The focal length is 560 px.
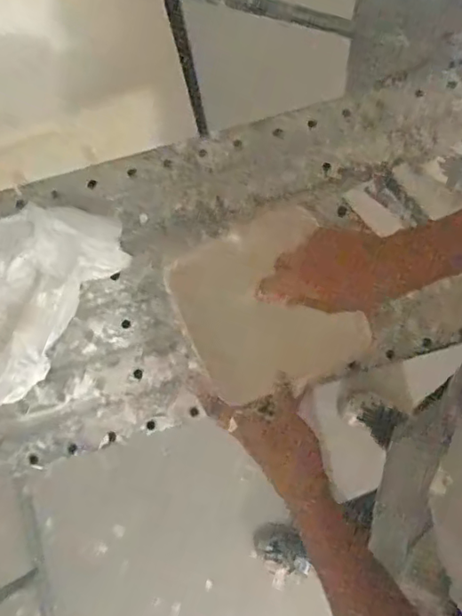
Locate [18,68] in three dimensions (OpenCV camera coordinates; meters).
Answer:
(-0.320, -0.362, 0.906)

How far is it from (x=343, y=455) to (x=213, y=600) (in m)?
0.536

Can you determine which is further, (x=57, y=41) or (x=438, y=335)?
(x=57, y=41)

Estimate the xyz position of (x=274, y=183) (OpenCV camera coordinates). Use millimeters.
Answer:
(61, -166, 769)

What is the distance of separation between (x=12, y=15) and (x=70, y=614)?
1.234m

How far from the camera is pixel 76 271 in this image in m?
0.691

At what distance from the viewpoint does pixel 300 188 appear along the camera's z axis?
30.09 inches

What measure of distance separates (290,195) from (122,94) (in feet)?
1.311

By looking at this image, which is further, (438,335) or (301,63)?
(301,63)

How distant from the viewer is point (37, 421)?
714 millimetres

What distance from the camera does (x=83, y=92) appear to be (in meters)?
0.969

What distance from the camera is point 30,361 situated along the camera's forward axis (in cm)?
69.0

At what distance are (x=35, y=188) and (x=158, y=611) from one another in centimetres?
110.7

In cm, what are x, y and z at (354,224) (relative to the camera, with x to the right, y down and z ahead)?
(16.4, -11.0, 74.5)

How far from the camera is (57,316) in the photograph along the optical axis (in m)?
0.709

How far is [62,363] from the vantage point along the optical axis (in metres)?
0.734

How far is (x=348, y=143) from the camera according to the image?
0.771 meters

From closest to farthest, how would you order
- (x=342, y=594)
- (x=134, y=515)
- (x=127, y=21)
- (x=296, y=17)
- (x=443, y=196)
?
1. (x=342, y=594)
2. (x=296, y=17)
3. (x=443, y=196)
4. (x=127, y=21)
5. (x=134, y=515)

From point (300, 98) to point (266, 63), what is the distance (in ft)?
0.285

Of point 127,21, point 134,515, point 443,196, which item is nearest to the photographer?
point 443,196

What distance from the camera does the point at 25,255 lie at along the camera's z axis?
704 millimetres

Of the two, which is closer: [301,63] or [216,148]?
[216,148]

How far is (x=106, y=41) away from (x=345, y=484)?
3.265 ft
